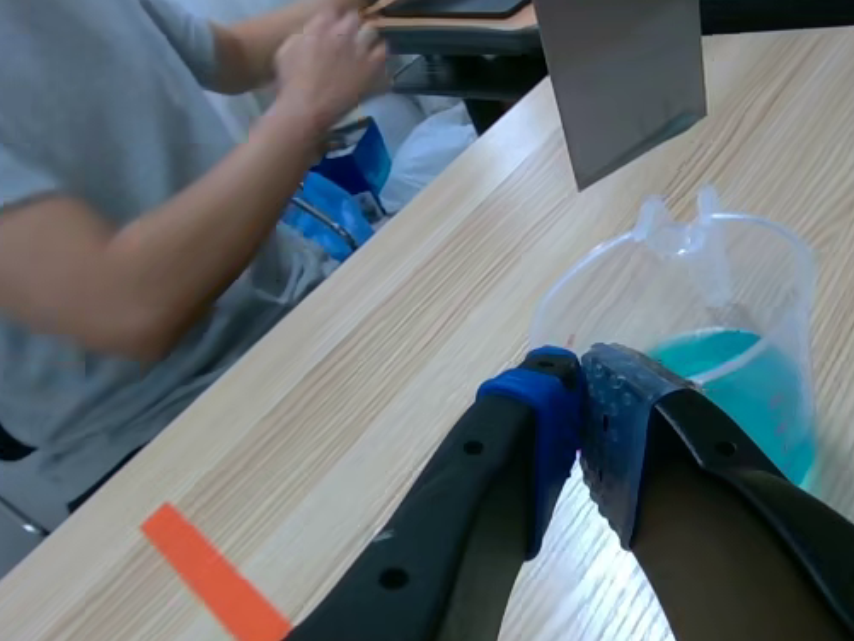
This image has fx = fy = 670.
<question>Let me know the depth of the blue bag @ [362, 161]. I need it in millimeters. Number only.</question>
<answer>1951</answer>
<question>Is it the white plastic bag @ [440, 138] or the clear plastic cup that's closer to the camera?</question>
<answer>clear plastic cup</answer>
